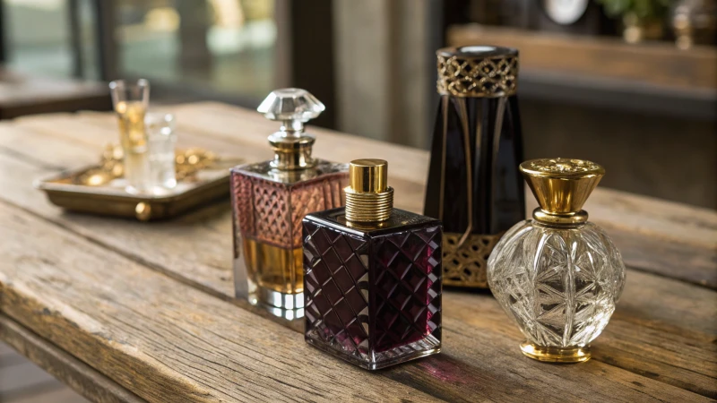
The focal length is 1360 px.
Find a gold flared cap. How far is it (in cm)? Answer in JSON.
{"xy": [561, 188], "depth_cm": 73.7}
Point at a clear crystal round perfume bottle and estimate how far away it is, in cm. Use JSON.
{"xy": [557, 264], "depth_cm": 74.8}
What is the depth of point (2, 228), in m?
1.040
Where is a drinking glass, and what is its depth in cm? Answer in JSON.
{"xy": [133, 131], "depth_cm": 110.8}
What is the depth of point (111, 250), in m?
0.986
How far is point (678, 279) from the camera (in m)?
0.913
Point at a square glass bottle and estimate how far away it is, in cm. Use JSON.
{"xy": [281, 205], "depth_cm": 84.0}
